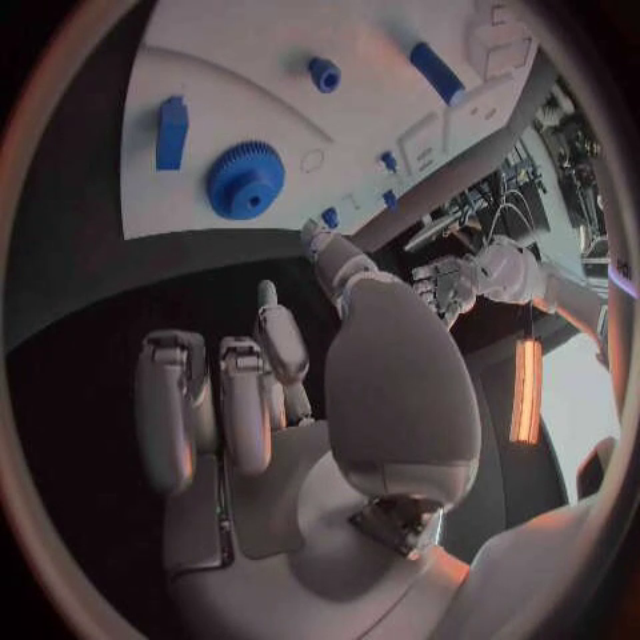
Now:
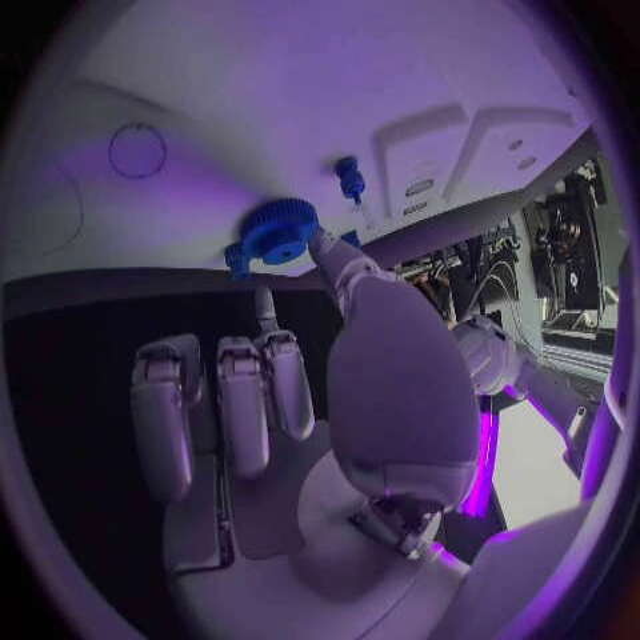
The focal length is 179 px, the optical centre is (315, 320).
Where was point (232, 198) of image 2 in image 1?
[336, 180]
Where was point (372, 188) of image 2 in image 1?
[399, 162]
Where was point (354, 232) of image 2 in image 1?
[390, 191]
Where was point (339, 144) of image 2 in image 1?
[383, 148]
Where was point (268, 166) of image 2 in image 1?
[354, 163]
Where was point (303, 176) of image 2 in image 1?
[367, 165]
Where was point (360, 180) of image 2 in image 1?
[394, 160]
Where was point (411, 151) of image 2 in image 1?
[415, 140]
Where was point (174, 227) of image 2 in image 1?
[305, 197]
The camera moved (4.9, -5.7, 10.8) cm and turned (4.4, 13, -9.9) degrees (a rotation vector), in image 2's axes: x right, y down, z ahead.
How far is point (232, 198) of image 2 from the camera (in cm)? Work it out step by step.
Match in image 1: (336, 180)
Lens distortion: too large to triangulate
Depth by eye ≈ 8.6 cm
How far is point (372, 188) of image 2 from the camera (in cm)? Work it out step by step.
Match in image 1: (399, 162)
Lens distortion: too large to triangulate
Depth by eye ≈ 11.7 cm
